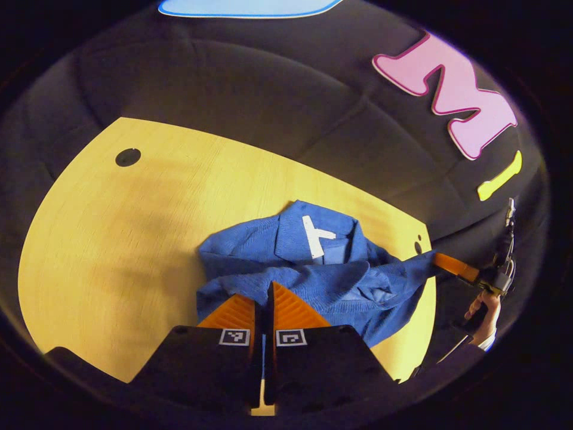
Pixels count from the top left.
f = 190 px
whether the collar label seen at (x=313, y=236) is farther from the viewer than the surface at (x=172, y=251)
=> Yep
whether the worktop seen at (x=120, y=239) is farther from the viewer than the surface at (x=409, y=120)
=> Nope
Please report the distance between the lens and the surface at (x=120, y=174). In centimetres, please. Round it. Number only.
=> 25
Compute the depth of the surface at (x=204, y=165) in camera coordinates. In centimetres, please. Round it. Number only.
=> 35
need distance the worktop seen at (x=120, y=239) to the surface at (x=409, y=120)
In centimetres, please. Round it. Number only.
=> 58
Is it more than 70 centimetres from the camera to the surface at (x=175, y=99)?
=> Nope
